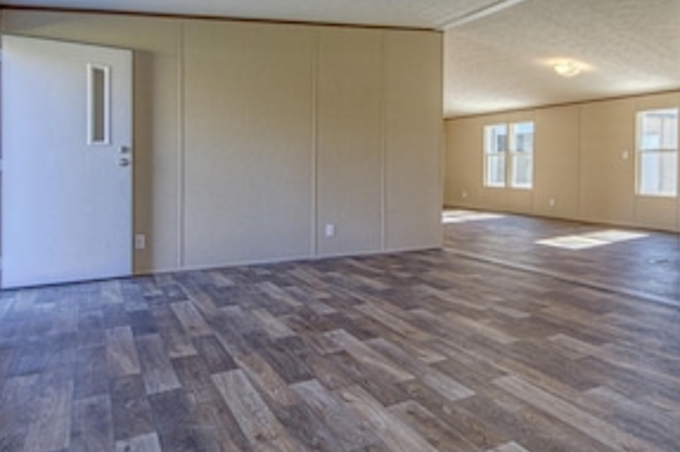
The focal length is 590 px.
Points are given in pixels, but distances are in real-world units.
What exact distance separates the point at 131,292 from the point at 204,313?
1084 mm

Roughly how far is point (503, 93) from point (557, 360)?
25.8ft

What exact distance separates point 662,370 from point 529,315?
114 centimetres

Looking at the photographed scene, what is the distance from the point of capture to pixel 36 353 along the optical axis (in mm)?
3626

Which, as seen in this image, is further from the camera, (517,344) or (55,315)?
(55,315)

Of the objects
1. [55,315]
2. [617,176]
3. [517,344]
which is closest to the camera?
[517,344]

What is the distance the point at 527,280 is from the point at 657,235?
4.04m

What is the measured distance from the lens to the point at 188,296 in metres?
4.83

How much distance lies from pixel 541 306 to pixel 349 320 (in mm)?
1301

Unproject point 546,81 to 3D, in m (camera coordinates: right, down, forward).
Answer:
(3.25, -2.26, 8.61)

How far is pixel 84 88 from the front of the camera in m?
5.41

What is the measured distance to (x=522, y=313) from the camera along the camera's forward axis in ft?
12.4

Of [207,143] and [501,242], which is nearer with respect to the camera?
[207,143]

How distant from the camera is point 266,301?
4.51 meters

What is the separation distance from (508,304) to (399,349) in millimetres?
1182

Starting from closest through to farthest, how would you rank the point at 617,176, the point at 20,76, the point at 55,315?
the point at 55,315 → the point at 20,76 → the point at 617,176

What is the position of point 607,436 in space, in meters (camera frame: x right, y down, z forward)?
(0.99, 0.77, 2.07)

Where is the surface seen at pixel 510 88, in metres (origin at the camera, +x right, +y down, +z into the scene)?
(2.93, -2.33, 9.46)

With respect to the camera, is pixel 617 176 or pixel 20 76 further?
pixel 617 176

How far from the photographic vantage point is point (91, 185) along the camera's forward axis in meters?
5.53

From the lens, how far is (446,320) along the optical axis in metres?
3.71

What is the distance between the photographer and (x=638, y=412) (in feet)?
7.28

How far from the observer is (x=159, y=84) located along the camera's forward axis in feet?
19.1
